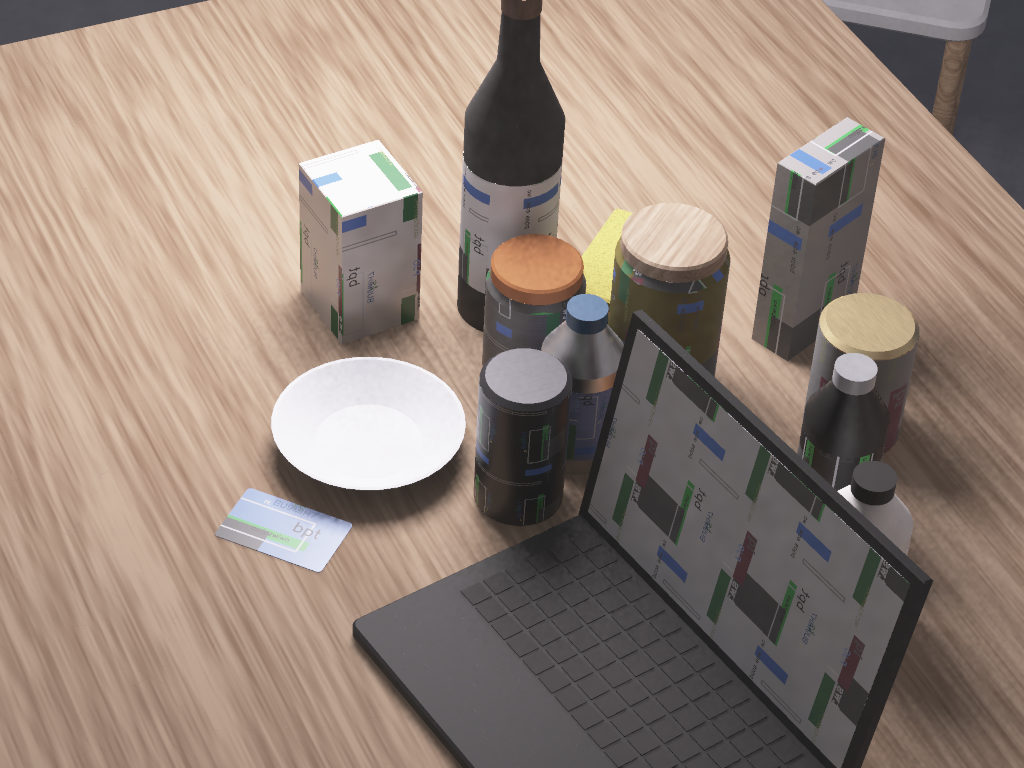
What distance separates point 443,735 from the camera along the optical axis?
1670mm

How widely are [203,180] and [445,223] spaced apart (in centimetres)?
21.0

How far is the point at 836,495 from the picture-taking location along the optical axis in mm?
1597

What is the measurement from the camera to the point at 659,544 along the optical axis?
175.5cm

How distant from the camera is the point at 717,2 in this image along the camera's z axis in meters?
2.35

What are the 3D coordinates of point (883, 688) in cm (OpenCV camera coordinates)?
(23.6, 19.4, 159.7)

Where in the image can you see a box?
(360,241)

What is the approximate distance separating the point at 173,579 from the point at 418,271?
0.34 meters

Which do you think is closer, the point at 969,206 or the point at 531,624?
the point at 531,624

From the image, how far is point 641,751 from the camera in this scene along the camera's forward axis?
1665 mm

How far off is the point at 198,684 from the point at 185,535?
0.14m

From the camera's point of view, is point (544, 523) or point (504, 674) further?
point (544, 523)

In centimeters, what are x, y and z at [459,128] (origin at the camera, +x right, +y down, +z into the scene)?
(-4.6, -22.2, 218.4)

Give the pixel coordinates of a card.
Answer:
(284,530)

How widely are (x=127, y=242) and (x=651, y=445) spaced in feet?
1.77

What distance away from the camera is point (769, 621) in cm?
167.5

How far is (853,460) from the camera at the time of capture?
1776 millimetres

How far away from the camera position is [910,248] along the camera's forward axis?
209.0 cm

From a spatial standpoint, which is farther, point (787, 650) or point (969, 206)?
point (969, 206)
